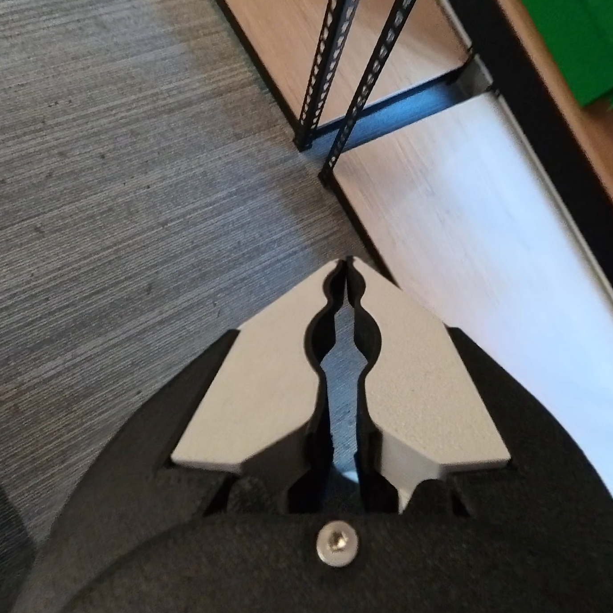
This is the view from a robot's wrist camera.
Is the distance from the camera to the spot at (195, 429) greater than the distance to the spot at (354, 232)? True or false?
false
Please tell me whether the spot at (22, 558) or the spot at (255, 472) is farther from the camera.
the spot at (22, 558)
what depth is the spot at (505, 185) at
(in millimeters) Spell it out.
nine hundred eighty-nine millimetres
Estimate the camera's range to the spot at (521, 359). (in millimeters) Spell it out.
nine hundred thirty-three millimetres
